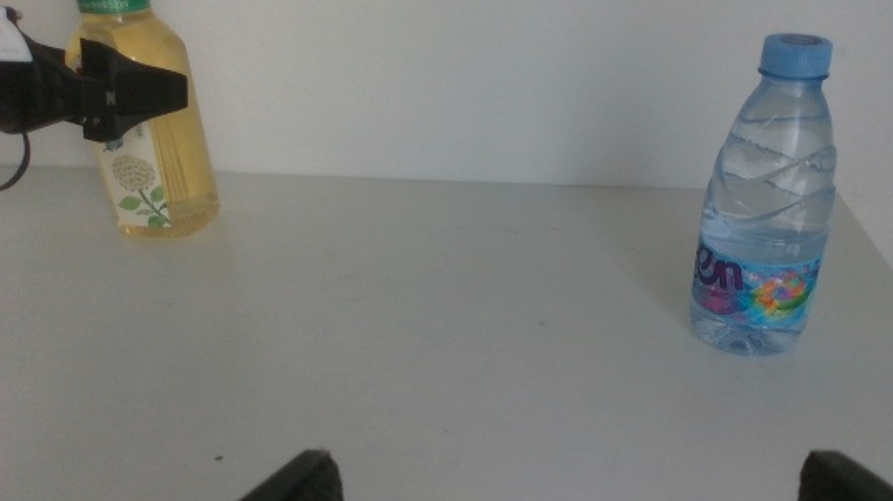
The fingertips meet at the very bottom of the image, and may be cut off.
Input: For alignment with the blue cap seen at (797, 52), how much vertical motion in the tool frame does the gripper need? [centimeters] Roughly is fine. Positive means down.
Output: -6
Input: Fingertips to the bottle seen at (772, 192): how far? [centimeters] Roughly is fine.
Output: 30
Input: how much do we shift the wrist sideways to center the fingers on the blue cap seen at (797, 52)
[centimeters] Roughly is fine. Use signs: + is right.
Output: 11
